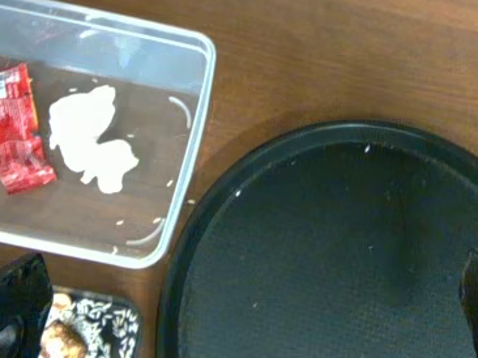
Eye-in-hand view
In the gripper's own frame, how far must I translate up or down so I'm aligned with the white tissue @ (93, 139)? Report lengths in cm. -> The gripper should go 10.9cm down.
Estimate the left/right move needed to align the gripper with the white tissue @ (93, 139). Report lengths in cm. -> 15.0cm to the left or so.
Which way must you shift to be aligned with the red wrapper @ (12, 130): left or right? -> It's left for the red wrapper @ (12, 130).
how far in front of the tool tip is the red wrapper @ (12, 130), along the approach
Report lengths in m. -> It's 0.272m.
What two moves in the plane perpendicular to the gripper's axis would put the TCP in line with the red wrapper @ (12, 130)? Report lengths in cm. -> Move the gripper 22.6cm to the left and 10.3cm down.
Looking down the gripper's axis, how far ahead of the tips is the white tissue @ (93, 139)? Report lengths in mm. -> Looks like 267mm.
